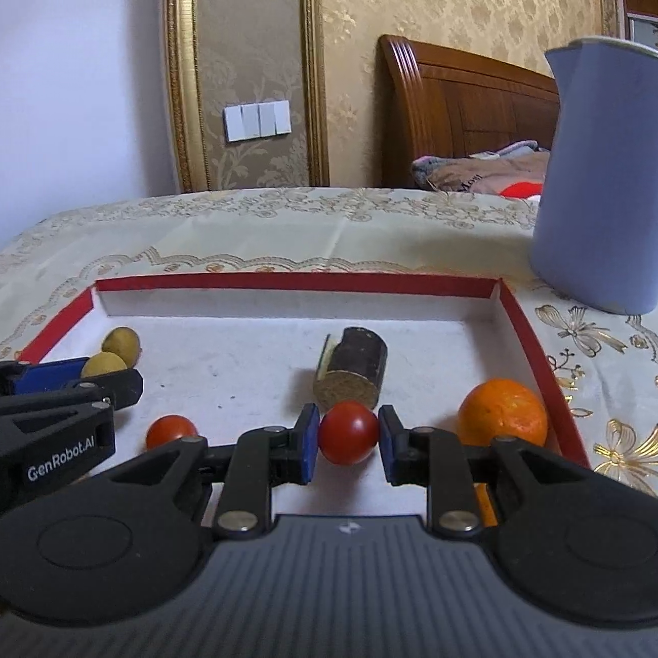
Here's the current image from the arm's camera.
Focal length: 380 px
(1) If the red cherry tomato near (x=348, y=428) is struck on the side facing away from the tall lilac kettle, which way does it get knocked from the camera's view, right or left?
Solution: right
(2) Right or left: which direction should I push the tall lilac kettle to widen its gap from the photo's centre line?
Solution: right
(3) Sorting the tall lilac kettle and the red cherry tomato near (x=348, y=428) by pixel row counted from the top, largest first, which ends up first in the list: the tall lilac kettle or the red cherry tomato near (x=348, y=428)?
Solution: the red cherry tomato
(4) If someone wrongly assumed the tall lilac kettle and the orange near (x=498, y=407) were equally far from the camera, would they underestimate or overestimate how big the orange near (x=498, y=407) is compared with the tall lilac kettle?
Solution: overestimate
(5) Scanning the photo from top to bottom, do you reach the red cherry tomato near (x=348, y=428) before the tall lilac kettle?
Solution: no
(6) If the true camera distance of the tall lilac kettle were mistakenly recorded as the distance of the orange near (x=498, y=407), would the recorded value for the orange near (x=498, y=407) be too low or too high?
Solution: too high
